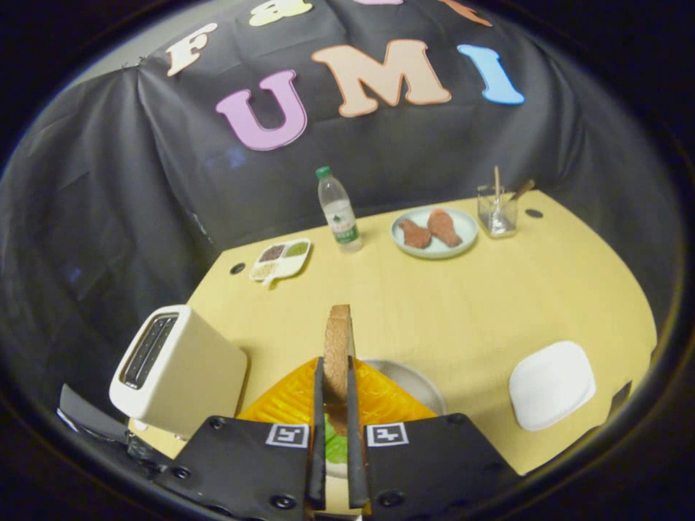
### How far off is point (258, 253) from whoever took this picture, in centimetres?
I'd say 70.5 centimetres.

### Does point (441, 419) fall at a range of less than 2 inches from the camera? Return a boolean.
False

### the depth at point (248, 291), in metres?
About 0.541 metres.

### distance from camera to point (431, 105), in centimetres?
Approximately 56.7 centimetres.

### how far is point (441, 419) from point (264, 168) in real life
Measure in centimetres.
88.5 centimetres or so.

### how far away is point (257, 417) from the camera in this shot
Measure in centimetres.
Around 7.3 centimetres.

